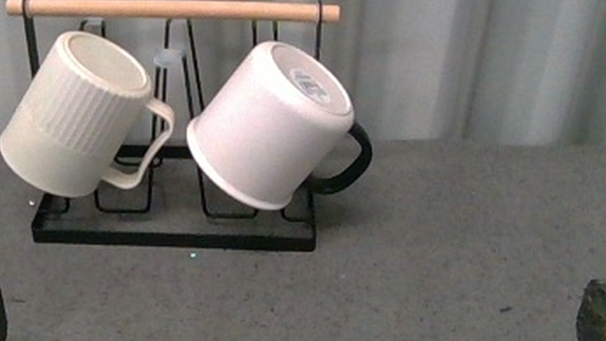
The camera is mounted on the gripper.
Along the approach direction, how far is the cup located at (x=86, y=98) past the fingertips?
34.3 cm more.
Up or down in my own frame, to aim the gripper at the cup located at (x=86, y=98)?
You'd move down.
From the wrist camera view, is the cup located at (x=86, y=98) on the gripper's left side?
yes
